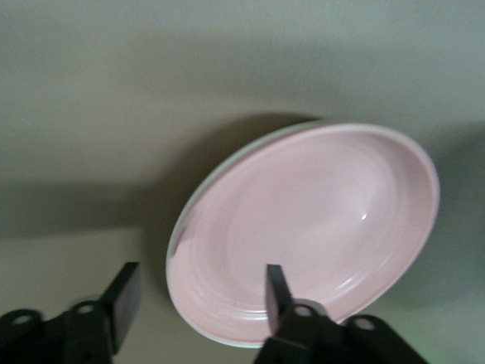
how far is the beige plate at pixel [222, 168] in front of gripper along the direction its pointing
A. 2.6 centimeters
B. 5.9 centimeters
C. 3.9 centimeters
A
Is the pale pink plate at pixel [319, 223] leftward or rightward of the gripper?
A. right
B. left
A
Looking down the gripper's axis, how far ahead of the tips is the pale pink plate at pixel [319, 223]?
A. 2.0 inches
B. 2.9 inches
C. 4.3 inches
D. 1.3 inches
B
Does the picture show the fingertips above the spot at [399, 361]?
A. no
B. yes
B
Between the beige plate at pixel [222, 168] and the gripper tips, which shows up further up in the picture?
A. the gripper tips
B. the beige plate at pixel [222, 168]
B
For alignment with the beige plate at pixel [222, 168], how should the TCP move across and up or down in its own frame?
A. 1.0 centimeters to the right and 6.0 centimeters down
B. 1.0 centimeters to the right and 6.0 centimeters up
B
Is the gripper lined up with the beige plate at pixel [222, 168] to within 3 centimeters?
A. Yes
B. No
B
